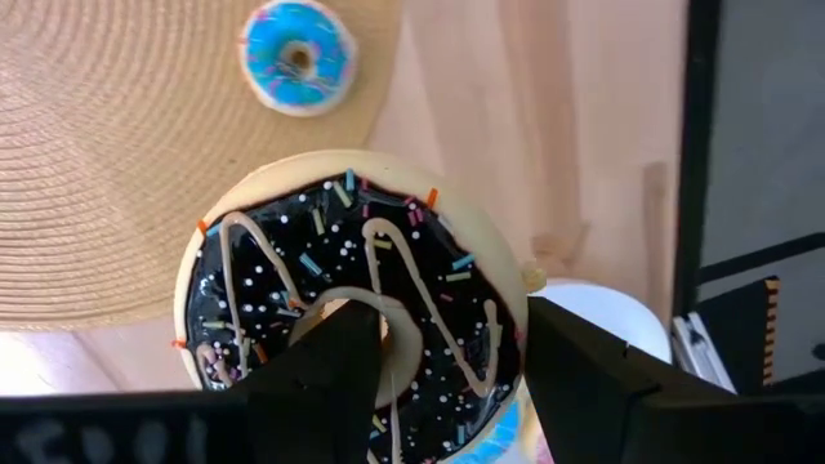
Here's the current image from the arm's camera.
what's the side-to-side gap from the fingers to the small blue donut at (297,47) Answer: Maybe 6.2 cm left.
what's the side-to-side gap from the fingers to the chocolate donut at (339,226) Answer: Maybe 2.5 cm left.
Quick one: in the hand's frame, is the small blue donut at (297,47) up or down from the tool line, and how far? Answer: In gripper coordinates, the vertical correction needed to align with the small blue donut at (297,47) is 7.1 cm up.
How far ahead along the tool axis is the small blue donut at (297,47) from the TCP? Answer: The small blue donut at (297,47) is 10.0 cm ahead.
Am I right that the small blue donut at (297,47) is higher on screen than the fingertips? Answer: Yes.
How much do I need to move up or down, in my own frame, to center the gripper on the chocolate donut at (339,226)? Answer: Around 3.0 cm up, I think.
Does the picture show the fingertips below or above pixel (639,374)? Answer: In the picture, the fingertips are above pixel (639,374).
